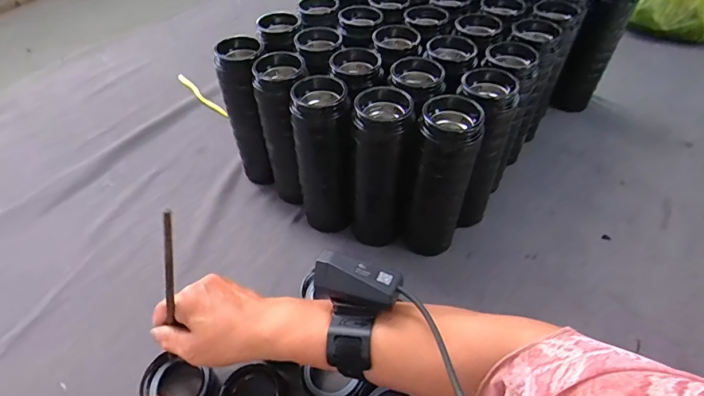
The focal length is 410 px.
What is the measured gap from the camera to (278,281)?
521 mm

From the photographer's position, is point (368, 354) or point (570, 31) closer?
point (368, 354)

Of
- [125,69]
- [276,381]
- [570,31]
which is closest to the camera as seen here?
[276,381]

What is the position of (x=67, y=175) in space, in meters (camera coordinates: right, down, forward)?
(-0.439, -0.034, 0.631)

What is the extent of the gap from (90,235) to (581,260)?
2.137 ft

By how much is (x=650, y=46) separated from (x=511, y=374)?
0.665 meters

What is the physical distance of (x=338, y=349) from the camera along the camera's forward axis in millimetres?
326

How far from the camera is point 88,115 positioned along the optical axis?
73.1cm

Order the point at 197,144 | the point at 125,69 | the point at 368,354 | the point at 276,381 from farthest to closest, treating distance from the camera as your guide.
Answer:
the point at 125,69
the point at 197,144
the point at 276,381
the point at 368,354

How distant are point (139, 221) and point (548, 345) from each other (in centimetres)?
52.4

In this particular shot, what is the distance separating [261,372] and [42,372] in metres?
0.247

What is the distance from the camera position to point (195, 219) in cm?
57.0

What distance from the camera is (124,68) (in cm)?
84.5

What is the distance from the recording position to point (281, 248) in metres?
0.553

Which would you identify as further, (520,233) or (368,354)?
(520,233)

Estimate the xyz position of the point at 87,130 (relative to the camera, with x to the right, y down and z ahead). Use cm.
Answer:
(-45.3, -11.5, 70.0)

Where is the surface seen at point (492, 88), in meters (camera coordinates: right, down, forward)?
(0.157, -0.123, 0.457)

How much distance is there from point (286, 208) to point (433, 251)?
0.708 ft

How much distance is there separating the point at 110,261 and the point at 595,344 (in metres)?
0.549

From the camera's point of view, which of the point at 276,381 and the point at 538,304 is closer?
the point at 276,381

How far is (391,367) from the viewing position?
319mm

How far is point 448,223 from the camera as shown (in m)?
0.517

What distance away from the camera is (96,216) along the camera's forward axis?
0.584 meters
